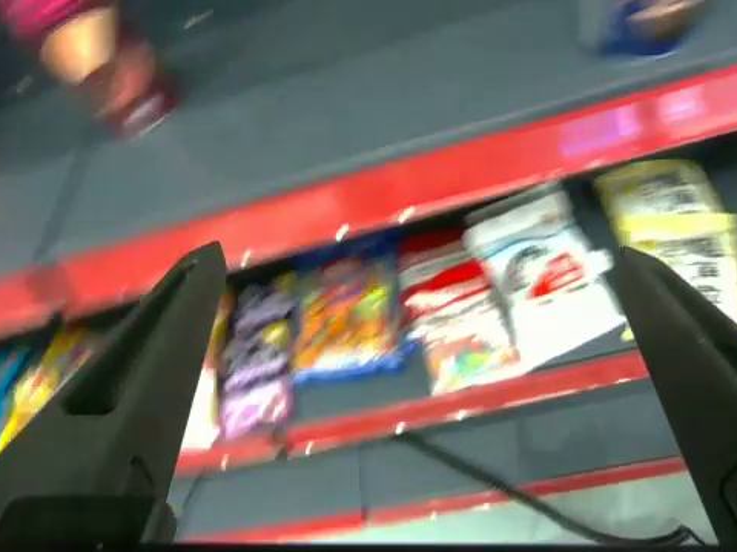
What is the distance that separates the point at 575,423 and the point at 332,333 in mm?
561

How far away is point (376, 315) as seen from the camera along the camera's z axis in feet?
2.423

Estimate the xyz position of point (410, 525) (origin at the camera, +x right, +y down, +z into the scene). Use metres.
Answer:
(0.087, 0.517, 1.034)

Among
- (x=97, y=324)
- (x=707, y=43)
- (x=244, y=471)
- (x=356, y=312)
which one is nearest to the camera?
(x=707, y=43)

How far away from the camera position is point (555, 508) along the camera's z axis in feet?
3.302

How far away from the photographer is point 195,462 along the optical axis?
759 millimetres

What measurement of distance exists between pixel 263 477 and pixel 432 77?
966 millimetres

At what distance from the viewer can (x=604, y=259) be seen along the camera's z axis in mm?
698

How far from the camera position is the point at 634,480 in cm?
100.5

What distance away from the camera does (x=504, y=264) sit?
0.704 meters

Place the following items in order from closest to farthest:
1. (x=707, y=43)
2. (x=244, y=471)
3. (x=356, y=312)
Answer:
1. (x=707, y=43)
2. (x=356, y=312)
3. (x=244, y=471)

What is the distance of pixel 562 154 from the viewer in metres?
0.335

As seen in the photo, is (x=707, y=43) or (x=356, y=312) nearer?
(x=707, y=43)

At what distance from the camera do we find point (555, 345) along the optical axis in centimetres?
65.2

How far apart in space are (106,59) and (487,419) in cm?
90.1

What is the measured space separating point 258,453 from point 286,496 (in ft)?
1.261

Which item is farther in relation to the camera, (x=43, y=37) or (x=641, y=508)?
(x=641, y=508)

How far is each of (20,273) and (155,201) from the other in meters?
0.121

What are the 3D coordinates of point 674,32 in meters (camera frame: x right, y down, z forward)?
(0.190, -0.151, 0.312)

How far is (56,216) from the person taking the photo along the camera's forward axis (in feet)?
1.427

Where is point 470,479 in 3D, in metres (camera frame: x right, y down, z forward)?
(0.200, 0.400, 0.978)

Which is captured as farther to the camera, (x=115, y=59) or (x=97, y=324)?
(x=97, y=324)

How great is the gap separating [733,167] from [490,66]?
57.9 centimetres
